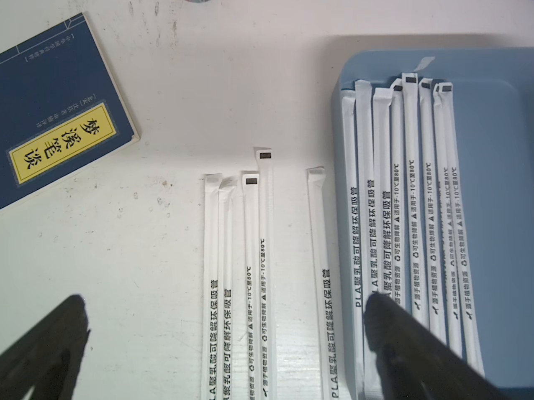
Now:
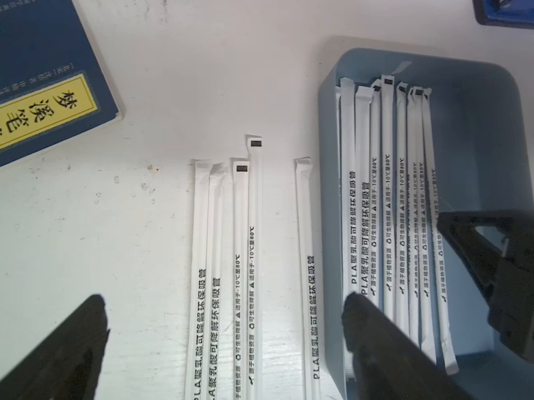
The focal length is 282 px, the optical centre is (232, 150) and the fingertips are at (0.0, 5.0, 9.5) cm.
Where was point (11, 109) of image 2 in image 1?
[47, 139]
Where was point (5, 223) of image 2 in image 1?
[47, 236]
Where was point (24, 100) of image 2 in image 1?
[58, 130]
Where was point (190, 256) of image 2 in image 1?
[202, 266]
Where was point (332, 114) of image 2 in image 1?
[340, 121]
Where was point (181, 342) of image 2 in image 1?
[197, 348]
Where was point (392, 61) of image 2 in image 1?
[410, 59]
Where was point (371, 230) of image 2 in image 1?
[395, 243]
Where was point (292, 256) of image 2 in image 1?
[307, 269]
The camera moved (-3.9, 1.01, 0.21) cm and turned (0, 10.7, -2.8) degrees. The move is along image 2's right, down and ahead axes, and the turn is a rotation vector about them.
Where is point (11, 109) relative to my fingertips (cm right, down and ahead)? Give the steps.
Same point in image 1: (47, 139)
Lens distortion: small
With the camera's turn undone = (47, 139) rotated by (0, -10.7, 2.8) degrees = (-39, 125)
Disparity in x = -39 - 11 = -50 px
Pixels from centre = -39 - 232 = -271 px
Depth = (focal length * move right - pixels from centre * move ahead) / disparity = (282 * (-3.9) - (-271) * 0.21) / (-50) = (-1099.8 - (-56.91)) / (-50) = -1042.89 / (-50) = 20.9 cm
Right of the camera ≈ -16.5 cm
Down from the camera ≈ -2.8 cm
Offset = (right, down, depth) - fingertips = (-16.5, -2.8, 20.9) - (0.0, 5.0, 9.5) = (-16.5, -7.8, 11.4) cm
Between the fingers? no
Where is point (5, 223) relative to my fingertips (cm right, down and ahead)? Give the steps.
Same point in image 1: (47, 236)
Lens distortion: small
With the camera's turn undone = (47, 236) rotated by (0, -10.7, 2.8) degrees = (-45, 238)
Disparity in x = -45 - 5 = -50 px
Pixels from centre = -45 - 232 = -277 px
Depth = (focal length * move right - pixels from centre * move ahead) / disparity = (282 * (-3.9) - (-277) * 0.21) / (-50) = (-1099.8 - (-58.17)) / (-50) = -1041.63 / (-50) = 20.8 cm
Right of the camera ≈ -16.8 cm
Down from the camera ≈ 5.1 cm
Offset = (right, down, depth) - fingertips = (-16.8, 5.1, 20.8) - (0.0, 5.0, 9.5) = (-16.8, 0.1, 11.3) cm
Between the fingers? no
